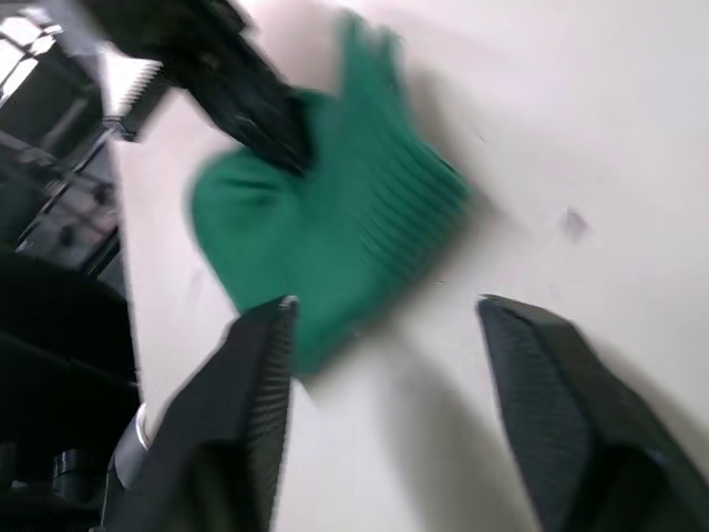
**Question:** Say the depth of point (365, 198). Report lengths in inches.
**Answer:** ~5.4 in

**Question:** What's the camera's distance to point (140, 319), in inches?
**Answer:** ~8.8 in

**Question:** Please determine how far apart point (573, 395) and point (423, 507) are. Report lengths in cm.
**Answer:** ~6.4 cm

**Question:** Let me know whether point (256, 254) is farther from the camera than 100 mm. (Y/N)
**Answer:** Y

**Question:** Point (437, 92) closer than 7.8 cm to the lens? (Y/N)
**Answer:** N

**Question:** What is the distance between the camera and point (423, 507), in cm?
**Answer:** ~10.7 cm

